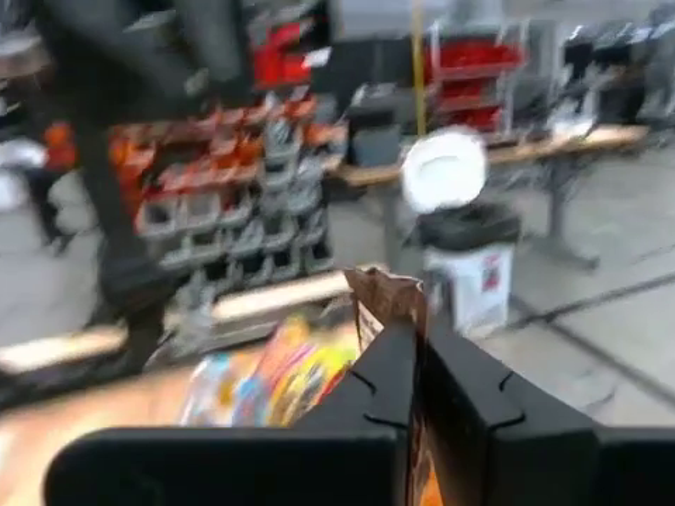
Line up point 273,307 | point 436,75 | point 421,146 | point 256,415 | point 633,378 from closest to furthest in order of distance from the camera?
point 256,415 → point 273,307 → point 633,378 → point 421,146 → point 436,75

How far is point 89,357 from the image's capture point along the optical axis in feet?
2.054

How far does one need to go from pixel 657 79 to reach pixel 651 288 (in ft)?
12.467

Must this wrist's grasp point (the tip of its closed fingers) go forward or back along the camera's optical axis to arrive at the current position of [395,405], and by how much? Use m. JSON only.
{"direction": "back", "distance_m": 0.046}

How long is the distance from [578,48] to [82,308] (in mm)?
5414

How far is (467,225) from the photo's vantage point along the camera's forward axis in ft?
6.511

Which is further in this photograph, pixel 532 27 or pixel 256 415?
pixel 532 27

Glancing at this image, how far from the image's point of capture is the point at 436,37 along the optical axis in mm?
4875

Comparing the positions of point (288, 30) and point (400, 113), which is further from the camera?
point (400, 113)

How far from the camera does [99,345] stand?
25.99 inches

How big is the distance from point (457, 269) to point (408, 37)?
3819 millimetres

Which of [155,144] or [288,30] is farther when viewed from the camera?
[155,144]

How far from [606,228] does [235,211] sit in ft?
9.220

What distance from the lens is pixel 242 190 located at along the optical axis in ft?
7.475

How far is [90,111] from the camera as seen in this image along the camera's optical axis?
7.42 inches

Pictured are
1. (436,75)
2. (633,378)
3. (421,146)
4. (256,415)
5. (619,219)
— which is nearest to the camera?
(256,415)

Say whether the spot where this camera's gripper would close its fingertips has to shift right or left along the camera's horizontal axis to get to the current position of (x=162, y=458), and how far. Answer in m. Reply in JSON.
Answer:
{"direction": "left", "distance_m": 0.032}

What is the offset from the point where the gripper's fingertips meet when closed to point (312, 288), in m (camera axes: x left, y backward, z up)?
(0.059, -0.668, -0.042)

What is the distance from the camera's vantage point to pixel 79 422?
0.526 metres

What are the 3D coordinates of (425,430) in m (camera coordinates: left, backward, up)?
(-0.018, -0.090, -0.036)

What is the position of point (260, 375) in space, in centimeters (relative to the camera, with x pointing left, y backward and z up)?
(6.2, -37.7, -10.1)

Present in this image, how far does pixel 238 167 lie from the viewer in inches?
87.86

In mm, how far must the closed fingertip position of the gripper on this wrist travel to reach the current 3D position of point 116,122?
156

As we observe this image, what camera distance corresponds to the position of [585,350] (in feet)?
6.430

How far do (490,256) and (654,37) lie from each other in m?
4.637

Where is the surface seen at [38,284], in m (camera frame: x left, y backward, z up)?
(2.029, -3.226, -0.217)

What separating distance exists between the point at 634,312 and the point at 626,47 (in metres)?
4.097
